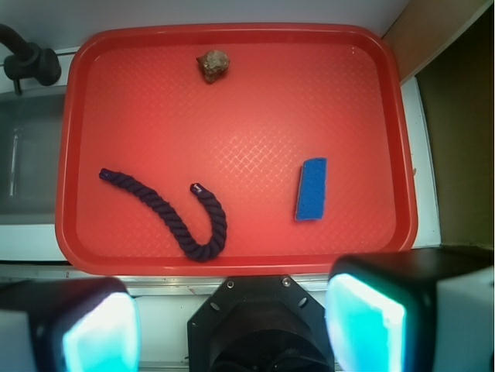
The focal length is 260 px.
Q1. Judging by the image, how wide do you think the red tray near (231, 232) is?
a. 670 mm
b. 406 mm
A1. b

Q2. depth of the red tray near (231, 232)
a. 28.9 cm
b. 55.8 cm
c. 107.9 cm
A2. a

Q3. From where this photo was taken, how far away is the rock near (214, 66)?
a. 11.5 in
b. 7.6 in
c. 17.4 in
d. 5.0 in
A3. a

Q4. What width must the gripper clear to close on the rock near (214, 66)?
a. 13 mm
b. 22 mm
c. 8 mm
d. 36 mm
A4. d

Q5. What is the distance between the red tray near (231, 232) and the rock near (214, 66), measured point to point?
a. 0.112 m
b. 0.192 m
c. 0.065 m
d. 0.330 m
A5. b

